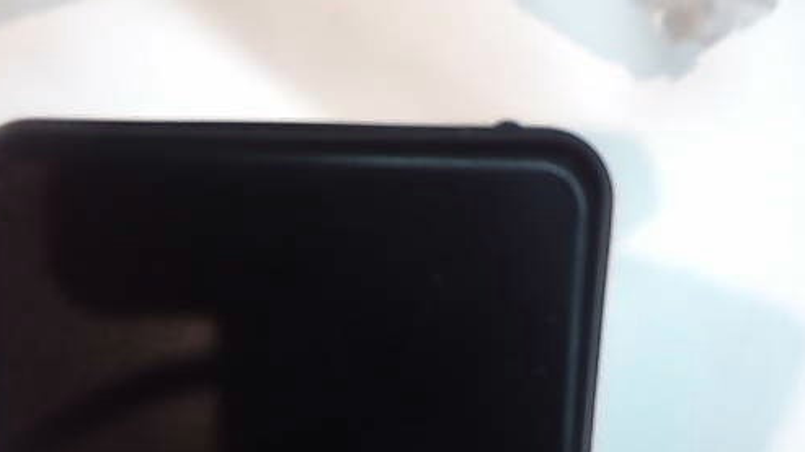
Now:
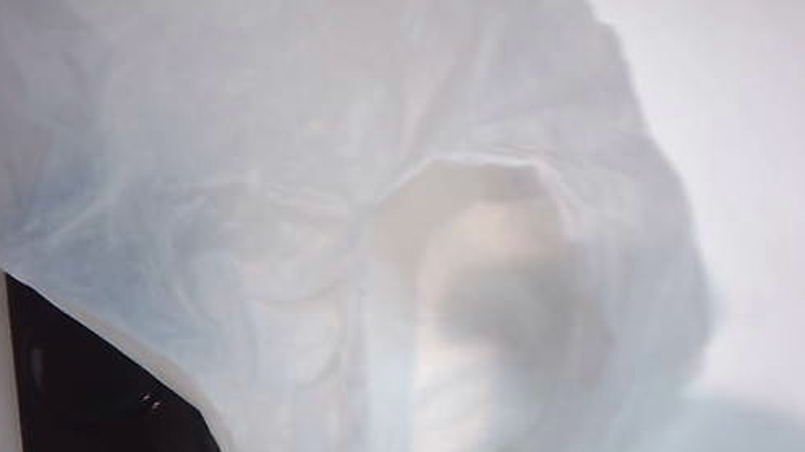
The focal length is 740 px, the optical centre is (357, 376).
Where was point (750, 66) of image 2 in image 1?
out of view
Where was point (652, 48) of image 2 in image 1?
out of view
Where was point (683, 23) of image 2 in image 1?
out of view
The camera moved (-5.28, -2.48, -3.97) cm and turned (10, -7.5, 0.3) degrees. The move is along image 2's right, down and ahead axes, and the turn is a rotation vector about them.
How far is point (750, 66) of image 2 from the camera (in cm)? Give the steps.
Same point in image 1: out of view, so can't triangulate
Estimated depth ≈ 24.5 cm
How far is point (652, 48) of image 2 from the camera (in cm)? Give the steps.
Same point in image 1: out of view, so can't triangulate
Estimated depth ≈ 25.1 cm
